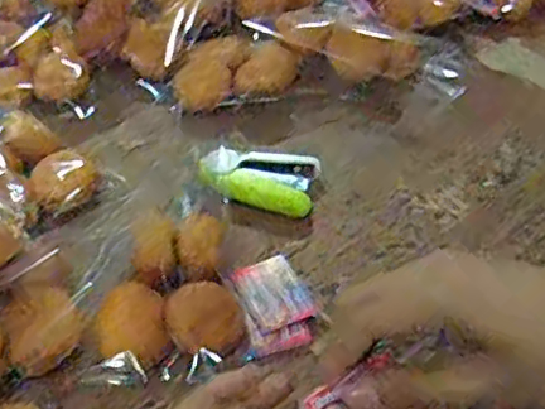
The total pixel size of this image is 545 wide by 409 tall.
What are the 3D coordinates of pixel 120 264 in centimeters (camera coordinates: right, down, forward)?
(-9.5, 3.7, 44.9)

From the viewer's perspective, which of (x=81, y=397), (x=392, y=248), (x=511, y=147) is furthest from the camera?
(x=511, y=147)

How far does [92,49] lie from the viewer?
2.039ft

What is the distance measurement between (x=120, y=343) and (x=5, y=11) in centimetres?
41.1

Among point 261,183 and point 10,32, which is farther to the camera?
point 10,32

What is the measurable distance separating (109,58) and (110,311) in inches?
10.91

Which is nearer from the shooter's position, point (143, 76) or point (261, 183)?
point (261, 183)

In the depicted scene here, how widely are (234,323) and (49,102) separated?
28.6cm

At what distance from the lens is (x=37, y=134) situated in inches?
21.53

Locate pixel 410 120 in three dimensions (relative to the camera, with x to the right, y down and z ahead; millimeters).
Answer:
(111, -68, 578)

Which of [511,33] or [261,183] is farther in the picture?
[511,33]

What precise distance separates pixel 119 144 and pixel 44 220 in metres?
0.10

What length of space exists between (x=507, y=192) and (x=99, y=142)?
31.7cm

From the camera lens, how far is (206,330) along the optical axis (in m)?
0.43

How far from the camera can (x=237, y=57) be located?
0.61 metres

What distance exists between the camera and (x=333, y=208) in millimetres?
528

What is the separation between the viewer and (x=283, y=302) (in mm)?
451

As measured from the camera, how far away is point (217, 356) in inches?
16.72

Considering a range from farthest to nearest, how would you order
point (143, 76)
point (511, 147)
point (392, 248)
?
point (143, 76) → point (511, 147) → point (392, 248)

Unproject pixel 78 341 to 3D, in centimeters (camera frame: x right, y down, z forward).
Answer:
(-11.4, 8.0, 42.3)

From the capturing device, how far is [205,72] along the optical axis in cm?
60.3

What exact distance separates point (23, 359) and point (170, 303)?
91 mm

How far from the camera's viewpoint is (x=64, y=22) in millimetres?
611
